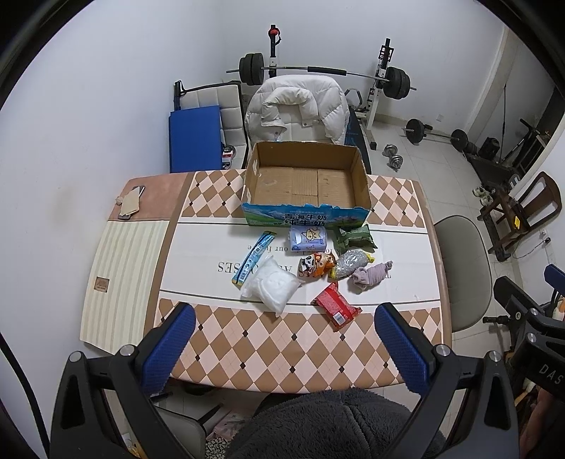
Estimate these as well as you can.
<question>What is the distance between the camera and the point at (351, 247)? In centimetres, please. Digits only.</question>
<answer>52.4</answer>
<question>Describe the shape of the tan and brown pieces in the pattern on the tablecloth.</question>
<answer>Diamond-shaped</answer>
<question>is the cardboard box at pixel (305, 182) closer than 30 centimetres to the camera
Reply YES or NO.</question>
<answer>NO</answer>
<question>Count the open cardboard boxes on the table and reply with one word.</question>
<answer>One</answer>
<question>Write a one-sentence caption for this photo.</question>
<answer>An open cardboard box and several small items sit on a patterned table in a room with gym weights and chairs.</answer>
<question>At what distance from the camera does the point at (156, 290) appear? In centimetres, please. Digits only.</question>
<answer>46.6</answer>
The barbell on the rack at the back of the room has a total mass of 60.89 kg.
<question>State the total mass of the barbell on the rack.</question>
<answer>60.89 kg</answer>
